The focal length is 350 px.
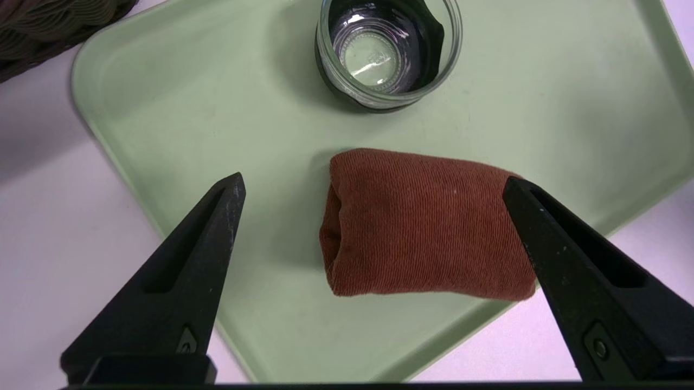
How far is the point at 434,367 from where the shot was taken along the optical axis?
236mm

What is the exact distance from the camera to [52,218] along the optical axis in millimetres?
194

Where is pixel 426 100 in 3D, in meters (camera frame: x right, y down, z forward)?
(0.053, -0.064, 0.231)

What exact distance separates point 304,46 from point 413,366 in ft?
0.709

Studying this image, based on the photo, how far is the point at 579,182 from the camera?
0.832 ft

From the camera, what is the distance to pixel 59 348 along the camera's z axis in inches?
7.66

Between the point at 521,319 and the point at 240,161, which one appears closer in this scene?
the point at 240,161

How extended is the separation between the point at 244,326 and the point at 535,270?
0.168 metres

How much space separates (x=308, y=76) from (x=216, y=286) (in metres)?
0.158

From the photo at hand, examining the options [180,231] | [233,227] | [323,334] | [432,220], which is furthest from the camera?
[323,334]

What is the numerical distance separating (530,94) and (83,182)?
0.292m

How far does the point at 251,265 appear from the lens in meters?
0.211

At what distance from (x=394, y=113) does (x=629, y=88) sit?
0.188 m

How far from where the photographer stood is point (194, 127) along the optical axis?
20.5 cm

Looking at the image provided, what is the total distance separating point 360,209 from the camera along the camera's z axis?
0.557 ft

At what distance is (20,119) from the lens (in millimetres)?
191

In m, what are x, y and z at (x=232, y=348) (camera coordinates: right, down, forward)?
(-0.066, 0.088, 0.203)

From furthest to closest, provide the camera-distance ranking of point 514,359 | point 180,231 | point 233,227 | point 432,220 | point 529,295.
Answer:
point 514,359, point 529,295, point 432,220, point 233,227, point 180,231

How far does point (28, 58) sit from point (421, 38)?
0.207 meters

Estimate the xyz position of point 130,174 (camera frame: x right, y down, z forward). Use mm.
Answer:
(-123, -13, 198)

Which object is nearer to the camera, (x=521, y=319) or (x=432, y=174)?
(x=432, y=174)

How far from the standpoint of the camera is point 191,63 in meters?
0.205

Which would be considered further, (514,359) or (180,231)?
(514,359)
